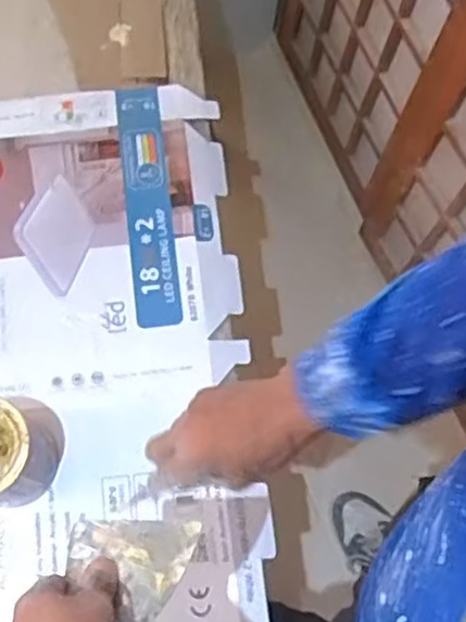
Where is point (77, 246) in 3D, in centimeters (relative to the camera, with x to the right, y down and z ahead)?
(-20.8, -8.5, 96.8)

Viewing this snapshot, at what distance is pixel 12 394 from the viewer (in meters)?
0.91

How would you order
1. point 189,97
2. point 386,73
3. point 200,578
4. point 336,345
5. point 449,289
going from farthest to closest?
point 386,73
point 189,97
point 200,578
point 336,345
point 449,289

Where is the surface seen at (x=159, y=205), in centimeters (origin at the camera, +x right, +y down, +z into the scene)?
(-10.0, -14.1, 98.5)

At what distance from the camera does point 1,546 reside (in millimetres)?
850

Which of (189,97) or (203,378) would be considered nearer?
(203,378)

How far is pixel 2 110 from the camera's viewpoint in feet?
3.41

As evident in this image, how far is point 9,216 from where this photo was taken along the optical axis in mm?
986

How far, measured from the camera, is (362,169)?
1.53m

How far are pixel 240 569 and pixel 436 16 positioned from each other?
835 millimetres

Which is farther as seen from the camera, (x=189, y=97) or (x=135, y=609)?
(x=189, y=97)

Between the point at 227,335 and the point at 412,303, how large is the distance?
504mm

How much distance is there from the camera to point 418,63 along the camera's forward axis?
1.20m

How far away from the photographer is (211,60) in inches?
66.25

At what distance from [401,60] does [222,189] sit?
448 mm

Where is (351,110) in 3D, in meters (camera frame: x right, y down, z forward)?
(0.231, -0.395, 1.484)

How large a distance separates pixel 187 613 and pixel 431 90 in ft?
2.75

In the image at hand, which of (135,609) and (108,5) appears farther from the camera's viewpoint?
(108,5)

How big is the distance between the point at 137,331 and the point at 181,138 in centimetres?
28.3

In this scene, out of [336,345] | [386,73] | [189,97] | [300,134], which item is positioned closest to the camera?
[336,345]

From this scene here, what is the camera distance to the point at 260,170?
5.514 feet

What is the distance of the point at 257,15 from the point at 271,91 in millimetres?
165

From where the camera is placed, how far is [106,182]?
0.99 metres
